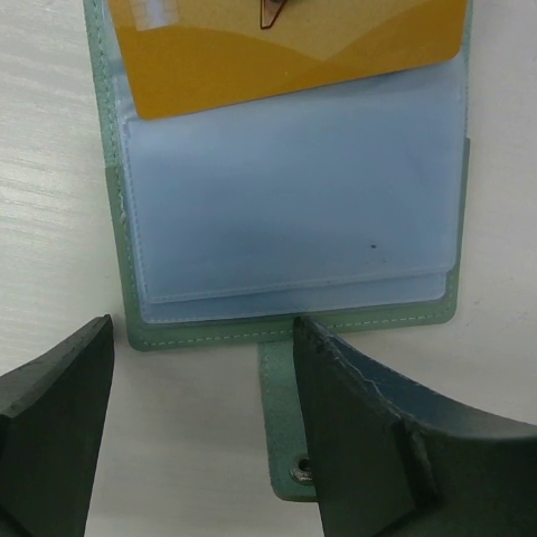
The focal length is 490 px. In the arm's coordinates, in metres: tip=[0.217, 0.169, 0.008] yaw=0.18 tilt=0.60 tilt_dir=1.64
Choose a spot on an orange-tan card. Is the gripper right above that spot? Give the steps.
Orange-tan card: pixel (272, 56)
Spot straight below the gripper: (201, 324)
Offset right in the image ~ 0.017 m
Offset up in the image ~ 0.075 m
Image right, in the arm's axes = (cos(yaw), sin(yaw)) = (cos(0.18), sin(0.18)) = (0.984, 0.179)
Image up, in the arm's axes = (-sin(yaw), cos(yaw)) = (-0.179, 0.984)
Move = offset right * image right + offset up * image up = 0.017 * (0.984, 0.179) + 0.075 * (-0.179, 0.984) = (0.003, 0.077) m
Goal = tip + move = (0.217, 0.169) + (0.003, 0.077) = (0.220, 0.246) m
Length of the move = sqrt(0.003**2 + 0.077**2) = 0.077 m
Lined up (within 0.02 m)? 0.077 >= 0.02, so no
